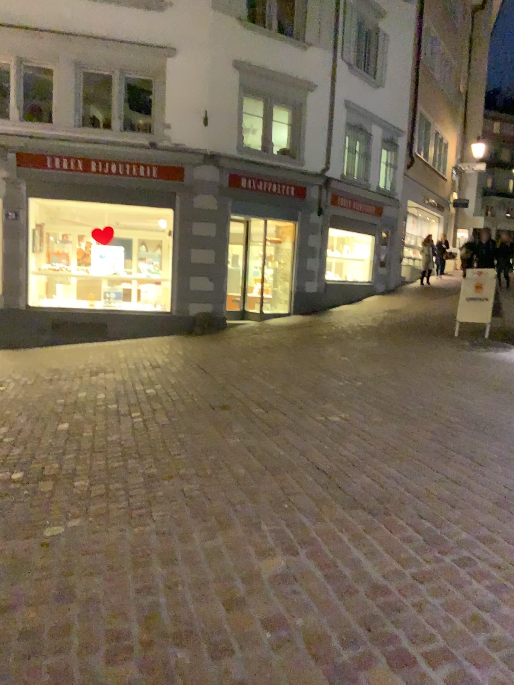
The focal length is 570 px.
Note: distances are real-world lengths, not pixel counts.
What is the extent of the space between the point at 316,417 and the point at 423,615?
2.79m

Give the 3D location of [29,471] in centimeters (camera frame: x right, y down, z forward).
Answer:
(-155, 93, 387)

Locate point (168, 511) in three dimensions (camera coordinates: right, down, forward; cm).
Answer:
(-47, 94, 303)

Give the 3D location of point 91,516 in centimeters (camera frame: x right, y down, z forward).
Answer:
(-88, 97, 303)

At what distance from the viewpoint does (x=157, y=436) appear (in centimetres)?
453

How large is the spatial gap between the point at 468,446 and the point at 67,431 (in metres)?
3.22

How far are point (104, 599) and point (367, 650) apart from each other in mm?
1032

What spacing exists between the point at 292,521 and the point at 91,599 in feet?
3.33

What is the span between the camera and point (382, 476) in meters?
3.35

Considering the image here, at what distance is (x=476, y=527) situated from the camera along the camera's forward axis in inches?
104

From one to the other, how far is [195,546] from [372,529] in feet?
2.72

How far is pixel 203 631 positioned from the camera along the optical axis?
6.57 ft

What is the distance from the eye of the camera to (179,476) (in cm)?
357

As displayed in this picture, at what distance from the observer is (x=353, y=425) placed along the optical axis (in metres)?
4.48

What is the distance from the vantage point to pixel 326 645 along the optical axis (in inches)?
74.4

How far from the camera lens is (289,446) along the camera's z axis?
403 centimetres

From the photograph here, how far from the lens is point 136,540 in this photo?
271 cm
